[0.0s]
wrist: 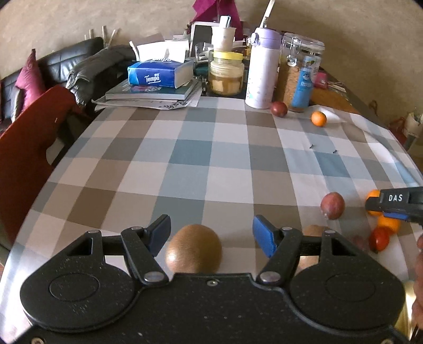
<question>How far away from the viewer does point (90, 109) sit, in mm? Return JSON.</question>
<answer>{"result_mm": 550}</answer>
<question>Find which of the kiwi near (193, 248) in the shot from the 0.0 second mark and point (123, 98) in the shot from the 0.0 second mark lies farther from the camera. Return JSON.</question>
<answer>{"result": "point (123, 98) in the shot from the 0.0 second mark"}</answer>
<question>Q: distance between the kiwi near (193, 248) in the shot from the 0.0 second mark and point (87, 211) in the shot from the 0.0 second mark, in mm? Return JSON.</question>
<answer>{"result_mm": 172}</answer>
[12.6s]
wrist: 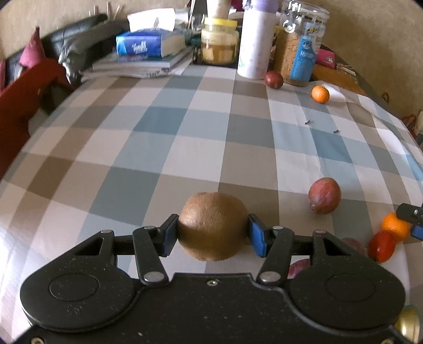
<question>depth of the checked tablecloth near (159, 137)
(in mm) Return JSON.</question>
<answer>{"result_mm": 245}</answer>
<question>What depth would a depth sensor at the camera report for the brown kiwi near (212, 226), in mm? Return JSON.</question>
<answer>{"result_mm": 118}</answer>
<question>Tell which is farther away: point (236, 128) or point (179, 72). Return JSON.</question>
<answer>{"result": "point (179, 72)"}</answer>
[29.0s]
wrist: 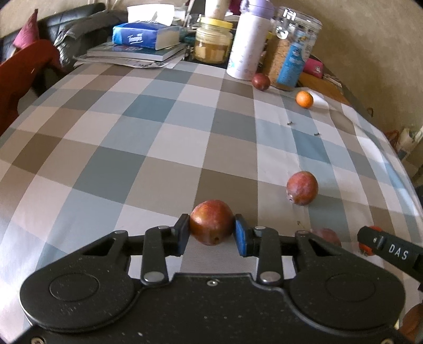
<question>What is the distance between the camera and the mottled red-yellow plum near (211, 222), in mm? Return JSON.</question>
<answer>{"result_mm": 134}</answer>
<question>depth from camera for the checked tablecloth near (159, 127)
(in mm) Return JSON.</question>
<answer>{"result_mm": 246}</answer>
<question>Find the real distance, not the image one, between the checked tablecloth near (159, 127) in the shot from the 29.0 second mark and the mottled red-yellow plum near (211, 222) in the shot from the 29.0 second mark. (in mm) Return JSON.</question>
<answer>{"result_mm": 161}</answer>
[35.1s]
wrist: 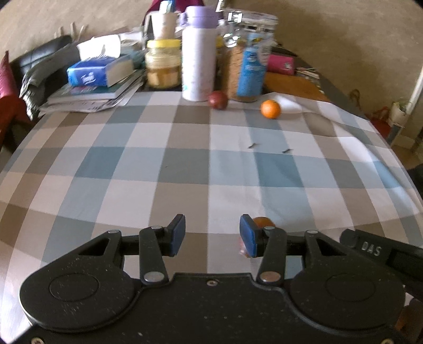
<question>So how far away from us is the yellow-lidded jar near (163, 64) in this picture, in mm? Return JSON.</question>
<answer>{"result_mm": 367}</answer>
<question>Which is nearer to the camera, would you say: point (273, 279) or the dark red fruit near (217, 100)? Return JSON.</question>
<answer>{"result": "point (273, 279)"}</answer>
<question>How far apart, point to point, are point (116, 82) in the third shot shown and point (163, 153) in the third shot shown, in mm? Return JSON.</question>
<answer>{"result_mm": 212}</answer>
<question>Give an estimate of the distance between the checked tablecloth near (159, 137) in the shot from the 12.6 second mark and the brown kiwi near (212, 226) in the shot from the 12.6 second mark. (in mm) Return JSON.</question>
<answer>{"result_mm": 164}</answer>
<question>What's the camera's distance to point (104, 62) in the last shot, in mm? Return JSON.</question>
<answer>{"result_mm": 353}</answer>
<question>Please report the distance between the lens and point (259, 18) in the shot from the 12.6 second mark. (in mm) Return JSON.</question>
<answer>{"result_mm": 273}</answer>
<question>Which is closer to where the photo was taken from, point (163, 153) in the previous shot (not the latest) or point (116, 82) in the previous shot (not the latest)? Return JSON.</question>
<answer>{"result": "point (163, 153) in the previous shot (not the latest)"}</answer>
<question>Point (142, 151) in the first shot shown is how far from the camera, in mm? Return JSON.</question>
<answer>{"result_mm": 322}</answer>
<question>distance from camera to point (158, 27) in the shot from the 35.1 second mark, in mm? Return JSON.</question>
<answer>{"result_mm": 372}</answer>
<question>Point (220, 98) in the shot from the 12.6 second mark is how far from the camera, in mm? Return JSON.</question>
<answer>{"result_mm": 313}</answer>
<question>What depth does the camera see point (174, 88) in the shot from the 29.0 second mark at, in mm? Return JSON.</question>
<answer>{"result_mm": 319}</answer>
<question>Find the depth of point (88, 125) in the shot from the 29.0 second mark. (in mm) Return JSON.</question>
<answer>{"result_mm": 225}</answer>
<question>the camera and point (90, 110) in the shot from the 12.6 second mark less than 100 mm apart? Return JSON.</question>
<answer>{"result": false}</answer>
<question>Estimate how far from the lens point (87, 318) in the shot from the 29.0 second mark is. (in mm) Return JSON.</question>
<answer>{"result_mm": 35}</answer>
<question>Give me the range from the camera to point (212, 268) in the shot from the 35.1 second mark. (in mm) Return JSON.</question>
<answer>{"result_mm": 171}</answer>
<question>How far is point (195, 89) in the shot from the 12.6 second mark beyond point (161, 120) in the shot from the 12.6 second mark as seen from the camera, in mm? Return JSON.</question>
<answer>{"result_mm": 63}</answer>
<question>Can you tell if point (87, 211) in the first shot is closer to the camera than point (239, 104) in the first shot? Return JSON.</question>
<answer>{"result": true}</answer>
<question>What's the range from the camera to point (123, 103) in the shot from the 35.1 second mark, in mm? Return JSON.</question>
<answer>{"result_mm": 366}</answer>
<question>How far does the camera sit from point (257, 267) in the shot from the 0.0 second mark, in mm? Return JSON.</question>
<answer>{"result_mm": 194}</answer>
